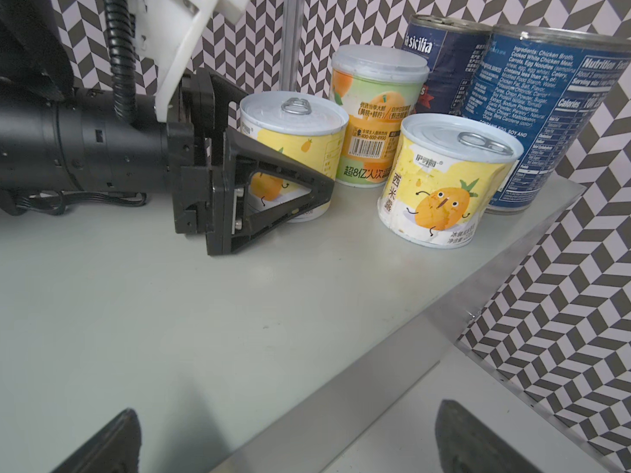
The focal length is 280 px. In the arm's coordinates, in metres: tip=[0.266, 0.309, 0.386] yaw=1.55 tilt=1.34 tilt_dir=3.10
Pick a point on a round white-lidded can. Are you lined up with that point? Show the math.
Round white-lidded can: pixel (457, 156)
Spot straight below the gripper: (272, 458)
Gap right in the picture ≈ 0.101 m
Gap up in the picture ≈ 0.127 m
Picture right, in the arm's axes = (cos(yaw), sin(yaw)) = (cos(1.55), sin(1.55)) = (0.021, 1.000)
Picture up, in the arm's axes = (-sin(yaw), cos(yaw)) = (-1.000, 0.021)
Move = gap right * picture right + gap up * picture up = 0.101 * (0.021, 1.000) + 0.127 * (-1.000, 0.021) = (-0.125, 0.104) m
Target = tip + move = (0.266, 0.309) + (-0.125, 0.104) = (0.141, 0.413) m
Distance to move = sqrt((-0.125)^2 + 0.104^2) = 0.163 m
Lined up (within 0.02 m)? 0.163 >= 0.02, so no
